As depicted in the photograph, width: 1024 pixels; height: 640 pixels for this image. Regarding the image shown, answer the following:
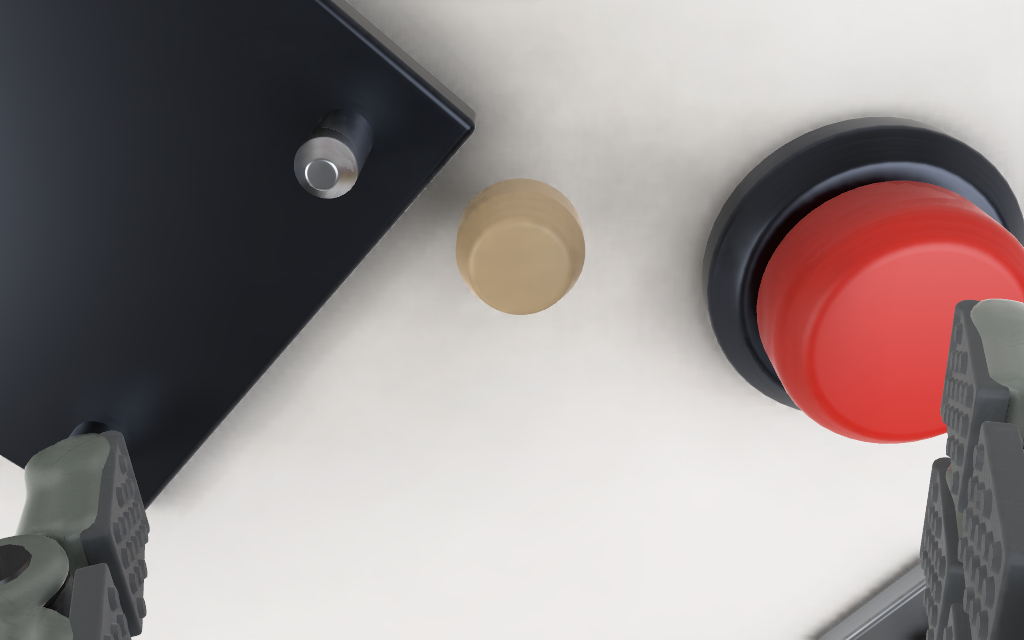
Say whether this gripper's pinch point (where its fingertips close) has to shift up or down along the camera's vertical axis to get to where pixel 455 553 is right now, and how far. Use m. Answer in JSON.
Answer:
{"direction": "down", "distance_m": 0.043}

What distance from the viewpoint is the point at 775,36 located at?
0.668ft

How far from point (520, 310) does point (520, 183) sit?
0.083ft

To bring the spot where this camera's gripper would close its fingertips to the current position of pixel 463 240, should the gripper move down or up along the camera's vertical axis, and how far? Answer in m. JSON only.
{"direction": "up", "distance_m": 0.036}

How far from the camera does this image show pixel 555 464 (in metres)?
0.251

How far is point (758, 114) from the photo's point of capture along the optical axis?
0.691ft

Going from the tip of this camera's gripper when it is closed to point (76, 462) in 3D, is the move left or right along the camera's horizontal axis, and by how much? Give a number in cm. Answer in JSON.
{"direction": "left", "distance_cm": 6.3}

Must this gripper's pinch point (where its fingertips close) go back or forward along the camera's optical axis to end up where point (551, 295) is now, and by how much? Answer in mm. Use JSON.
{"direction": "forward", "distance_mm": 44}

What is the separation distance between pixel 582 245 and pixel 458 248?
25 millimetres

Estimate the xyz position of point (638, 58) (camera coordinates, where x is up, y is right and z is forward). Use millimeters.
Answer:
(56, 27, 206)

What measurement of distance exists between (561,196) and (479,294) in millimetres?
26

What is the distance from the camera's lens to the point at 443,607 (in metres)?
0.272

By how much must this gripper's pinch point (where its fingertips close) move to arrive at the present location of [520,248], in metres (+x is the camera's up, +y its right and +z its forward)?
(0.034, -0.001, 0.039)

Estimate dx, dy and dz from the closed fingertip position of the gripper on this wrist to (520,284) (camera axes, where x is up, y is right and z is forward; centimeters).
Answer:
(2.8, -0.1, 4.3)

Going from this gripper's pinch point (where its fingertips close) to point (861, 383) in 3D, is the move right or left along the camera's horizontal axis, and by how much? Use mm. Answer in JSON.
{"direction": "right", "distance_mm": 68}

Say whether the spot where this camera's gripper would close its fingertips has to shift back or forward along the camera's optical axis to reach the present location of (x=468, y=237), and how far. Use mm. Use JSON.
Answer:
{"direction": "forward", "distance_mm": 42}

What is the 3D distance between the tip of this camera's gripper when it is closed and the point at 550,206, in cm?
6.0

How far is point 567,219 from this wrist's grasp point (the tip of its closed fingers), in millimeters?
59

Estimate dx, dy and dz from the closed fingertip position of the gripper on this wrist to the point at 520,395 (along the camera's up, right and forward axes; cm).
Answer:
(0.2, -0.1, 9.7)

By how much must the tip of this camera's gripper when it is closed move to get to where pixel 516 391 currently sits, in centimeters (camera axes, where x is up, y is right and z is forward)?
(0.3, -0.2, 9.7)
